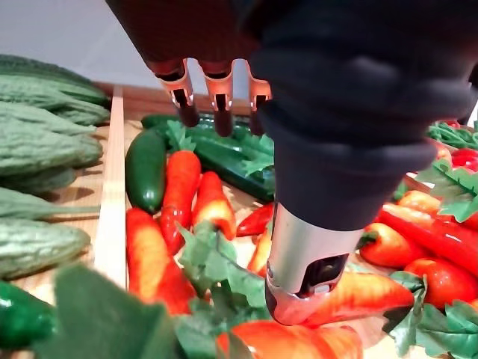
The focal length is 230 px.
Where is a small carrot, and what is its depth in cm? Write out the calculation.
Position in the image: (183, 170)
Endpoints: (164, 200), (191, 204)
Size in pixels = √((191 − 164)² + (204 − 200)²) = 27 px
Physical size ≈ 2.7 cm
Depth = focal length × physical size / size in pixels = 230 × 2.7 / 27 = 23.0 cm
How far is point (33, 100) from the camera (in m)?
0.274
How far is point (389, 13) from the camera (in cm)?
3.9
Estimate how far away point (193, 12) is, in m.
0.069
